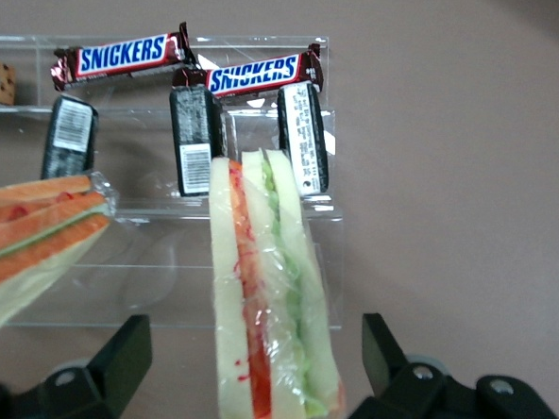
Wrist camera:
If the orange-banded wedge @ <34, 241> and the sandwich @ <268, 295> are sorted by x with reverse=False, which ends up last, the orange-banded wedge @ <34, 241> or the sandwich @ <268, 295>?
The sandwich

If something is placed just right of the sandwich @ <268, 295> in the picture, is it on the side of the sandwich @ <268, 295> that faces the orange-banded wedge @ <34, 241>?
No

